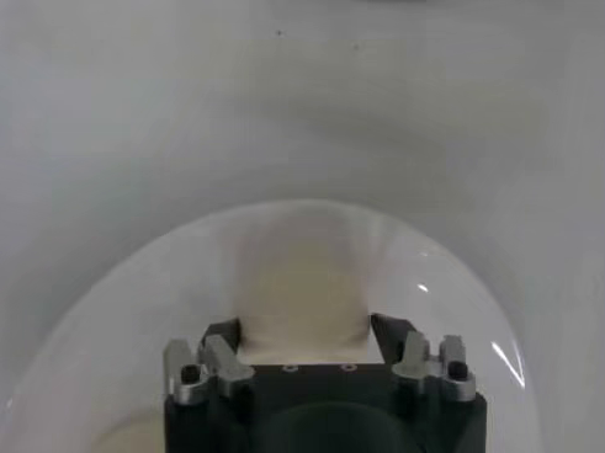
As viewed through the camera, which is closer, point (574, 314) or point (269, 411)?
point (269, 411)

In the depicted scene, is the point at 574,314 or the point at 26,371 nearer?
the point at 26,371

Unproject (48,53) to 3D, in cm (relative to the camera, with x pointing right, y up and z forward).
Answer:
(-13.6, 9.3, 21.3)

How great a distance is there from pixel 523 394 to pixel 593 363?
76 mm

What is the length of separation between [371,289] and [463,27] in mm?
191

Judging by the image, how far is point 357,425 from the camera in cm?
12.7

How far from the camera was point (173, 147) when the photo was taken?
0.228 m

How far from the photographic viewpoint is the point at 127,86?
0.223 meters

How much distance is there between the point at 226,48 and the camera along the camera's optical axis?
0.781ft

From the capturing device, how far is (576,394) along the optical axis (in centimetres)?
29.8

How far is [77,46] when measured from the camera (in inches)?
8.53

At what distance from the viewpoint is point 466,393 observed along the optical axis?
5.84 inches

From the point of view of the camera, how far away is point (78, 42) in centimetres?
21.7

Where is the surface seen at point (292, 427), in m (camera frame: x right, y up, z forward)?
(-0.003, -0.063, 0.126)

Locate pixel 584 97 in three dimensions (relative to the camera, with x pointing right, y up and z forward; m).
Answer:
(0.210, 0.096, 0.307)

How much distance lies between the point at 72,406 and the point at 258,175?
156 millimetres

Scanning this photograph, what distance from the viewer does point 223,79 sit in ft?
0.778

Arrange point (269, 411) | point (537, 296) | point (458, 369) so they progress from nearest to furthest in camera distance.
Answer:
point (269, 411) → point (458, 369) → point (537, 296)

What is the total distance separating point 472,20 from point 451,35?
2.1cm

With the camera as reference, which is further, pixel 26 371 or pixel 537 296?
pixel 537 296

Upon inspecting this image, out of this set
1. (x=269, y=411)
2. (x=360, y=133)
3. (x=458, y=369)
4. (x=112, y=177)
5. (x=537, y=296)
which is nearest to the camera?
(x=269, y=411)

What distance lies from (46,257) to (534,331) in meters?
0.316

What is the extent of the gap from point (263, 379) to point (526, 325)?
220 millimetres
